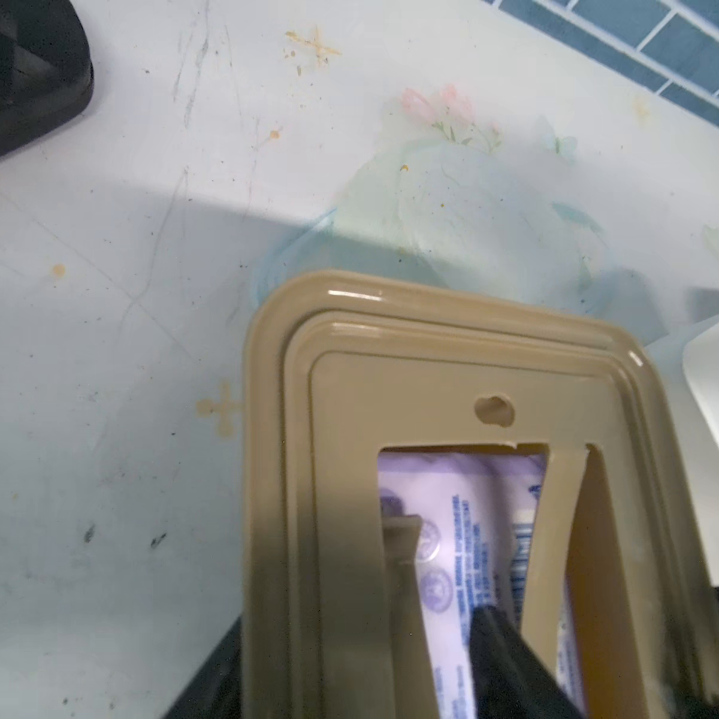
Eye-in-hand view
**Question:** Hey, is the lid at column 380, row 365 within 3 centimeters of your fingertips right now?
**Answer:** No.

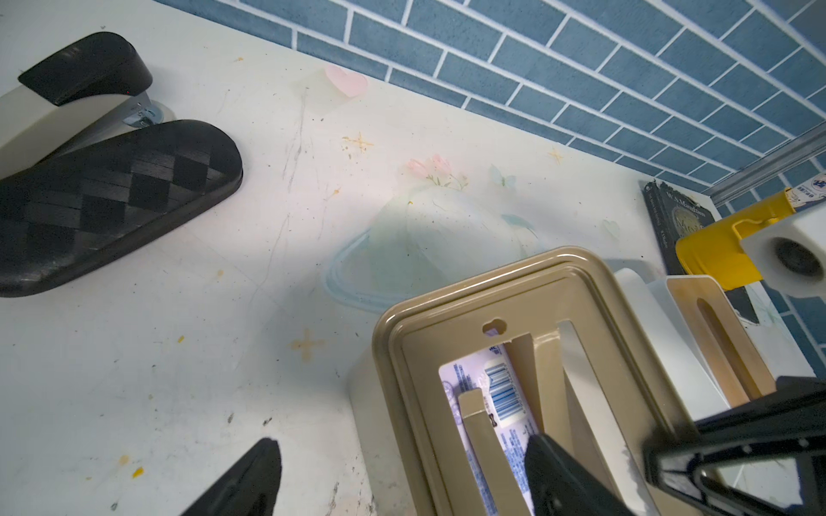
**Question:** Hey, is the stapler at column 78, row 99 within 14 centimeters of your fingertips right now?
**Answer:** No.

